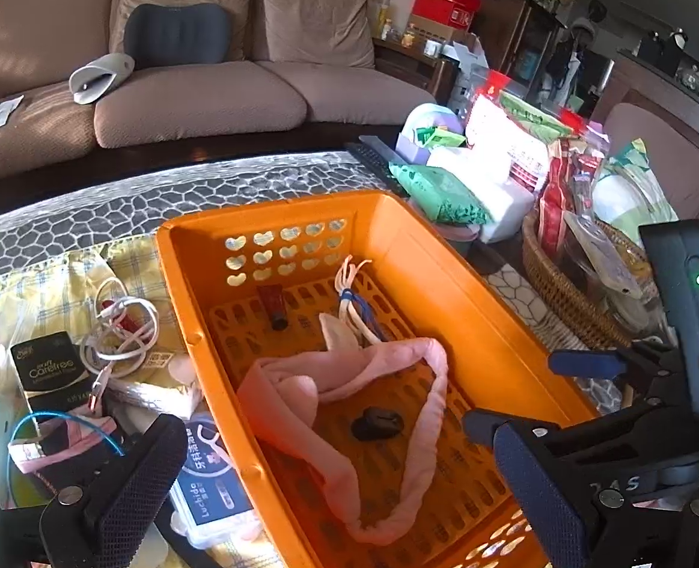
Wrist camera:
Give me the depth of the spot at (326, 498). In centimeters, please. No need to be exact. Roughly 20 centimeters
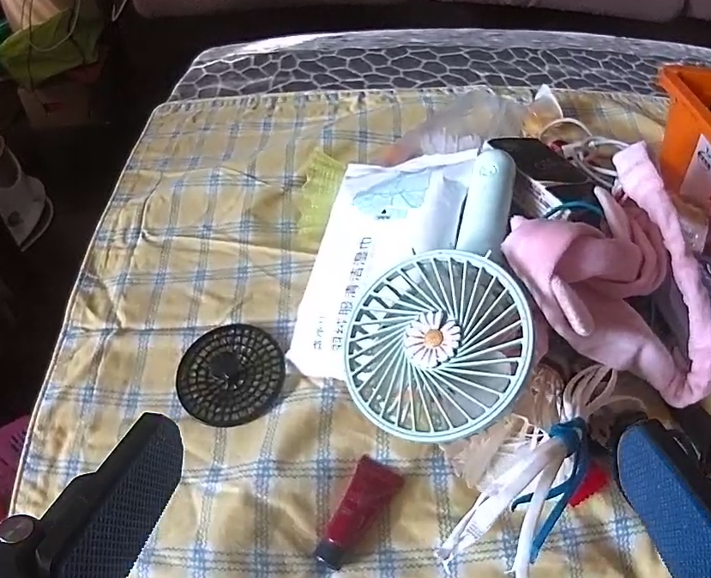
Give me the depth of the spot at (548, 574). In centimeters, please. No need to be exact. Roughly 21 centimeters
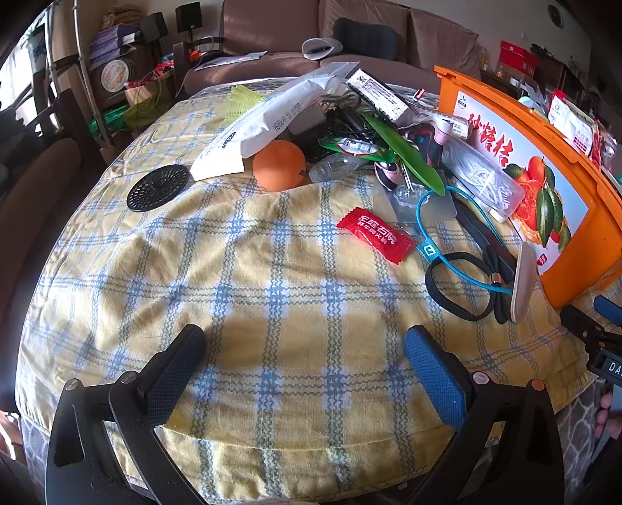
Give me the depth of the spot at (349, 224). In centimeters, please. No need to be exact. Roughly 15 centimeters
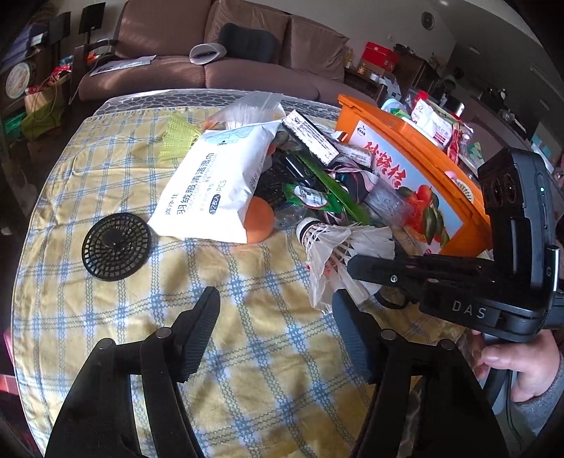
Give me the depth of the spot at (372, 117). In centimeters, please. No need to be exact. Roughly 26 centimeters
